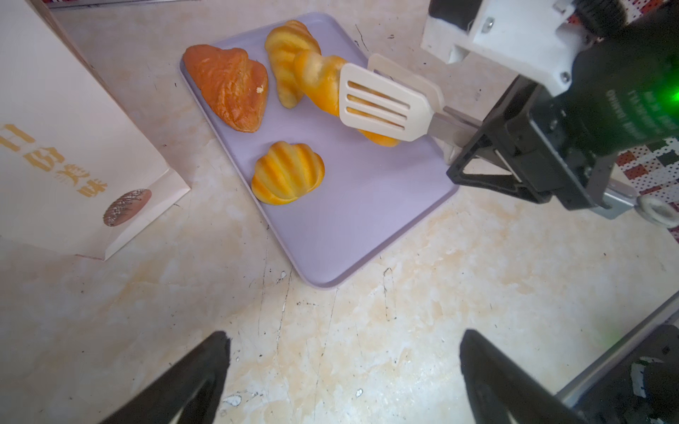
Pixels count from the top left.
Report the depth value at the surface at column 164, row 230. About 27.3 centimeters
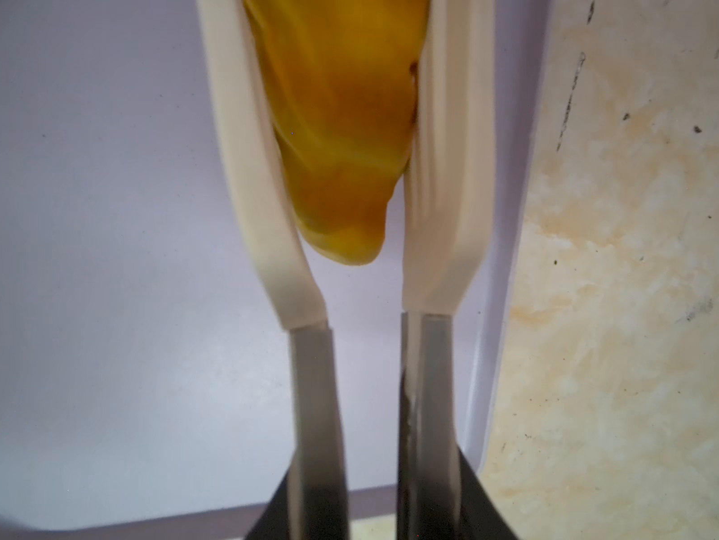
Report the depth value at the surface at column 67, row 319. About 13.7 centimeters
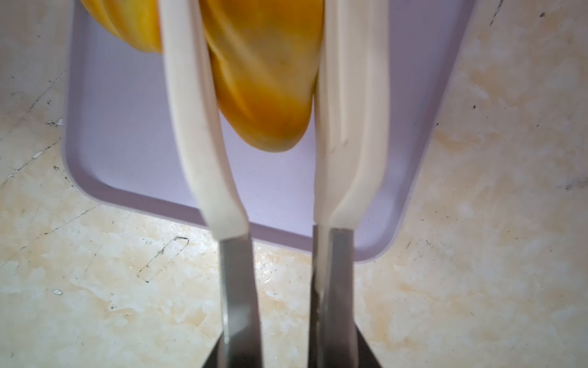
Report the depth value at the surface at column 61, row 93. About 17.3 centimeters
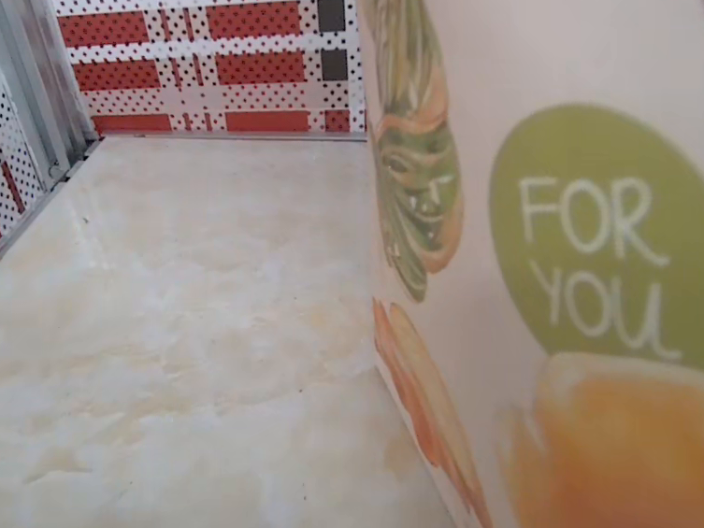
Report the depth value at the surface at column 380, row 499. About 23.4 centimeters
